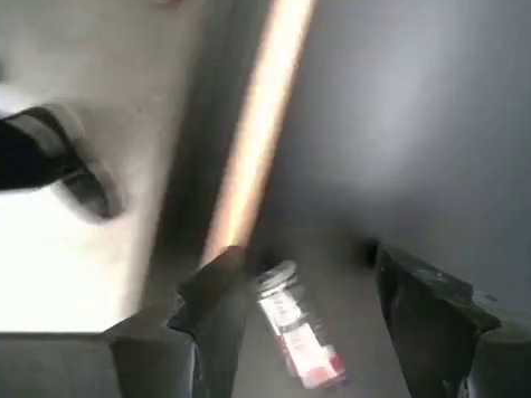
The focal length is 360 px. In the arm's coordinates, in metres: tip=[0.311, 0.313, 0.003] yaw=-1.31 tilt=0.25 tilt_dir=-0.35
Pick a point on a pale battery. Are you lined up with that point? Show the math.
Pale battery: pixel (296, 330)
Where the gripper would land: (305, 249)
Error right in the picture ~ -0.004 m
Error up in the picture ~ -0.025 m
Picture right, in the arm's axes = (cos(yaw), sin(yaw)) = (cos(-1.31), sin(-1.31)) = (0.258, -0.966)
Picture up, in the arm's axes = (-sin(yaw), cos(yaw)) = (0.966, 0.258)
Move = error right * picture right + error up * picture up = -0.004 * (0.258, -0.966) + (-0.025) * (0.966, 0.258) = (-0.025, -0.003) m
New position = tip + move = (0.311, 0.313) + (-0.025, -0.003) = (0.286, 0.310) m
Distance to move = sqrt((-0.025)**2 + (-0.003)**2) = 0.025 m
Lined up (within 0.02 m)? 0.025 >= 0.02, so no
